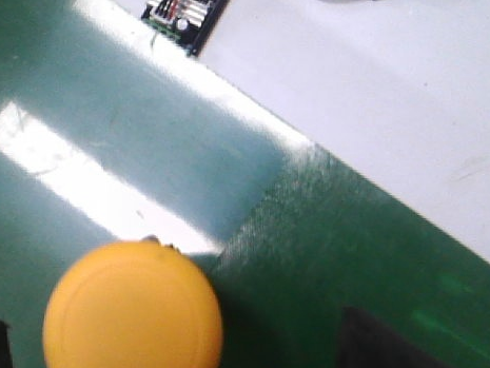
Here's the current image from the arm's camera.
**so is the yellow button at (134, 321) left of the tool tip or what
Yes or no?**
yes

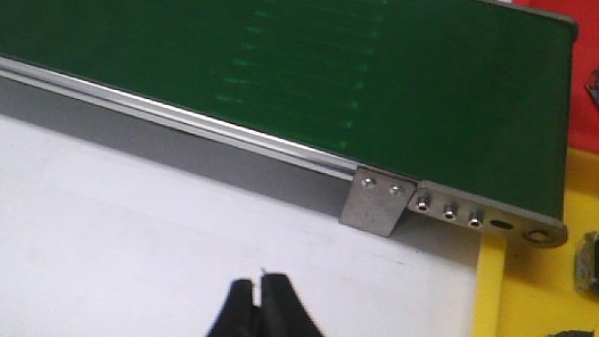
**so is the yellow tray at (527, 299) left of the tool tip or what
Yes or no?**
no

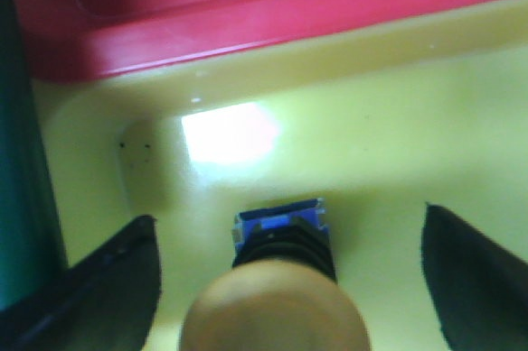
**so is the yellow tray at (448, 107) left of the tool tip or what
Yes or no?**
no

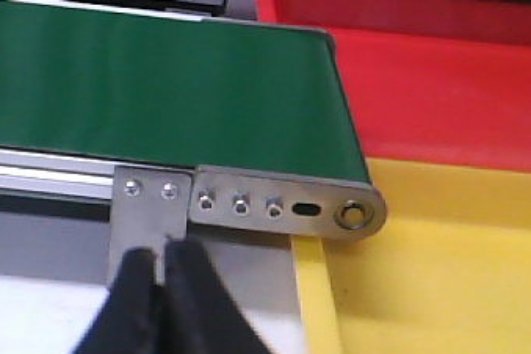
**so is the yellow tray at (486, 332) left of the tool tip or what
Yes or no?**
no

